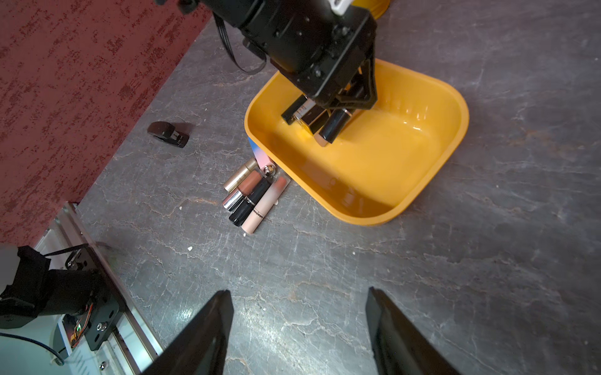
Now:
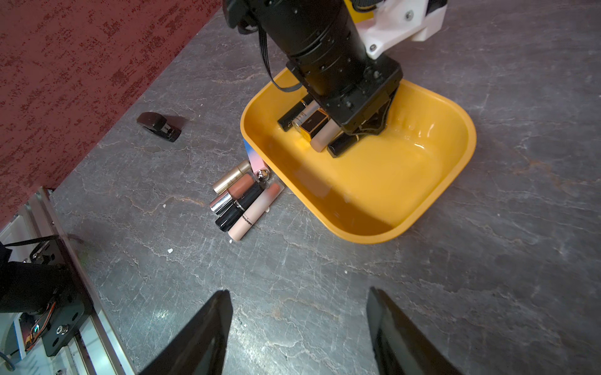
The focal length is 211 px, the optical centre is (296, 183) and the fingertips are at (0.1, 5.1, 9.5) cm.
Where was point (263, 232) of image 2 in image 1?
[274, 223]
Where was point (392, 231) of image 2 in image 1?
[393, 211]
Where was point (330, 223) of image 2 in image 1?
[334, 209]
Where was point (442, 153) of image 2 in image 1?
[438, 132]
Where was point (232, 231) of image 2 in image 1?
[245, 225]
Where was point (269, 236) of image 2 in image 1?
[279, 226]
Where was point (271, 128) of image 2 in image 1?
[274, 124]
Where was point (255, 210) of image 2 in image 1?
[265, 203]
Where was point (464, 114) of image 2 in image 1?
[453, 91]
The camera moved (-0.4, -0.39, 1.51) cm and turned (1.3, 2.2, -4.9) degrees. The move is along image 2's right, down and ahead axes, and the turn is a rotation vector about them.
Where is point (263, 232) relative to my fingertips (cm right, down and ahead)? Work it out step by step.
Same point in image 1: (274, 223)
Lens distortion: small
With the camera's turn undone = (274, 223) rotated by (-1.3, -2.2, 4.9) degrees = (262, 226)
Disparity in y = 226 - 232 = -6 px, too small to triangulate
Depth ≈ 28.0 cm
Right of the camera ≈ -4.4 cm
Down from the camera ≈ 6.1 cm
Offset = (right, down, depth) - fingertips = (-4.4, 6.1, 28.0) - (0.1, 5.1, 9.5) = (-4.5, 1.0, 18.5) cm
Between the fingers? no
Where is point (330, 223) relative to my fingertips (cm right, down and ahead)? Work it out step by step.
Same point in image 1: (334, 209)
Lens distortion: small
With the camera's turn undone = (334, 209) rotated by (-1.3, -2.2, 4.9) degrees = (323, 217)
Disparity in x = 323 - 330 = -7 px, too small to triangulate
Depth ≈ 19.2 cm
Right of the camera ≈ 3.1 cm
Down from the camera ≈ 3.4 cm
Offset = (right, down, depth) - fingertips = (3.1, 3.4, 19.2) - (0.1, 5.1, 9.5) = (3.0, -1.7, 9.7) cm
Between the fingers? no
